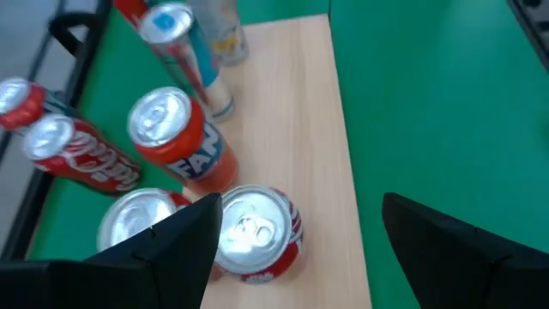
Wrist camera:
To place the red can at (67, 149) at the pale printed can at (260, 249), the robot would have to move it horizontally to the right in the image.
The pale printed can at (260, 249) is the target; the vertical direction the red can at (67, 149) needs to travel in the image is down.
